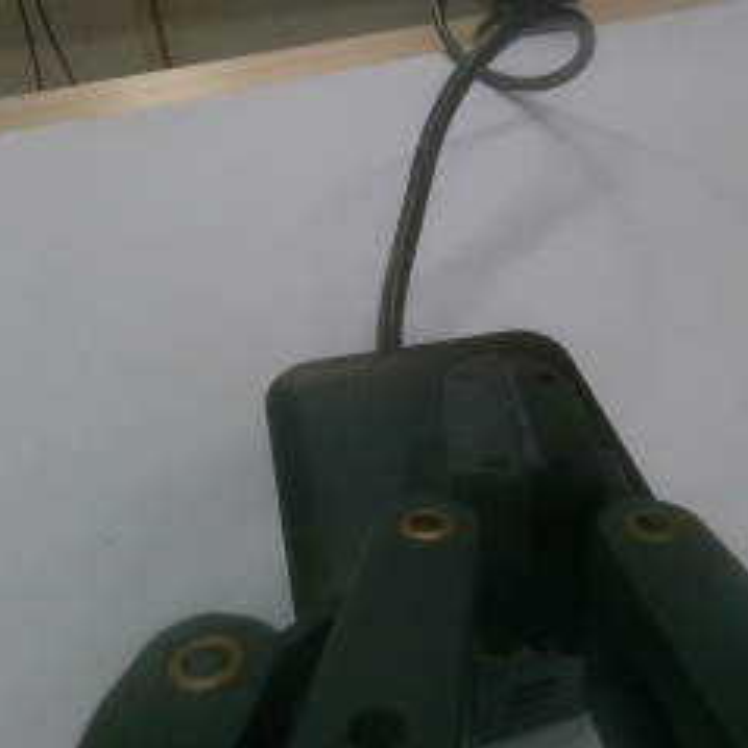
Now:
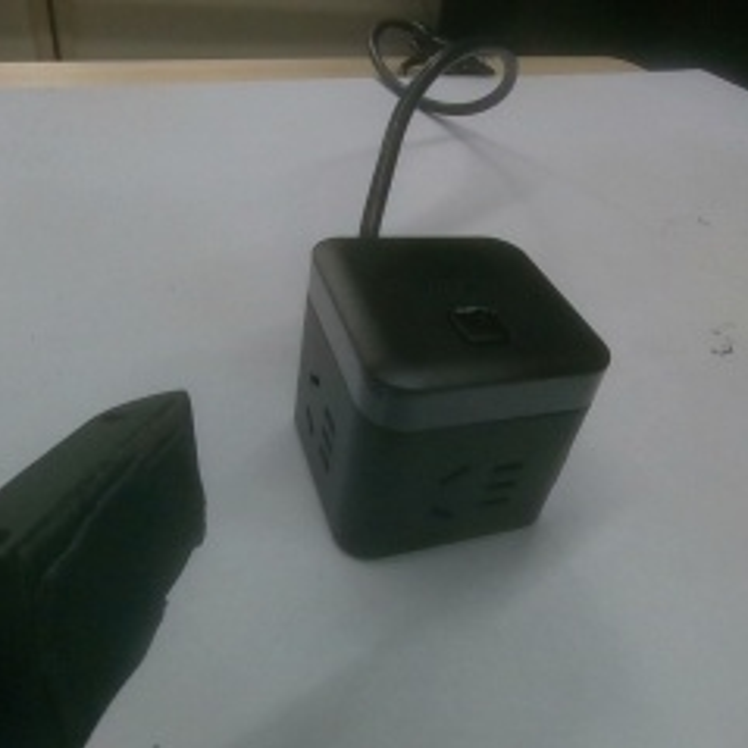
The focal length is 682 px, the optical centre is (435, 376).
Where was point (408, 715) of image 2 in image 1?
out of view
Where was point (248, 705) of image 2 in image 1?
out of view
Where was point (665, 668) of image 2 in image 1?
out of view
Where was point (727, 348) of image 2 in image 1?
out of view
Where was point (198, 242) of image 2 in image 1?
[216, 301]
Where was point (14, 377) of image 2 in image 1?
out of view
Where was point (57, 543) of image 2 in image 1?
on the gripper
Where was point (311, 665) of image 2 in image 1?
out of view
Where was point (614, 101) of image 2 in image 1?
[735, 39]
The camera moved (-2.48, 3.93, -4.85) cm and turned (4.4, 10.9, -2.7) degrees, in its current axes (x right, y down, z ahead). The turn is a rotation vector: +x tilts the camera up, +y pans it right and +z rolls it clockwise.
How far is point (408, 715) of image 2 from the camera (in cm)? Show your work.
In image 1: out of view, so can't triangulate
Estimated depth: about 14.2 cm
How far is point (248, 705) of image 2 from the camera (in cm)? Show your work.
In image 1: out of view, so can't triangulate
Estimated depth: about 13.7 cm
